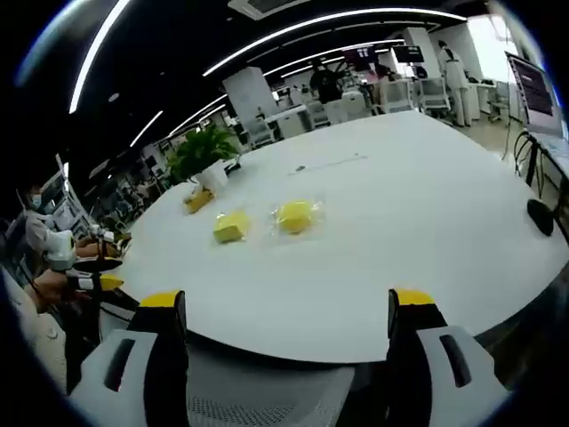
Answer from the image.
- the yellow block at (x=232, y=226) estimated length (cm): 10.3
- the potted plant distance from lens (cm): 72.9
